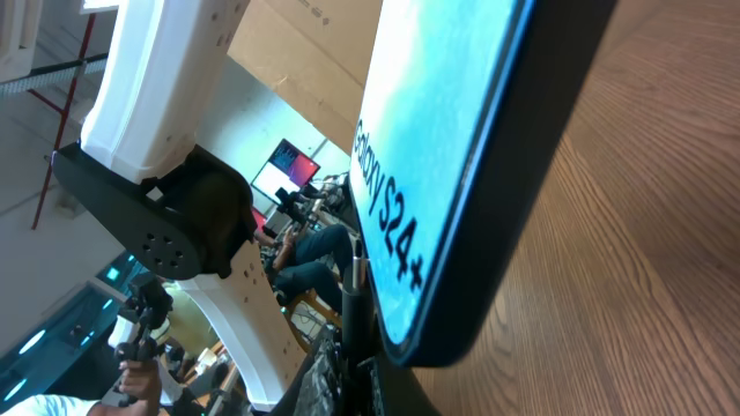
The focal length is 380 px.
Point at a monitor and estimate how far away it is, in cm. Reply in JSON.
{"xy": [289, 169], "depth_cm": 281.6}
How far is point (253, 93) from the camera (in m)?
3.679
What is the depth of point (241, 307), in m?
0.338
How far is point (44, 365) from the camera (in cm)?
381.3
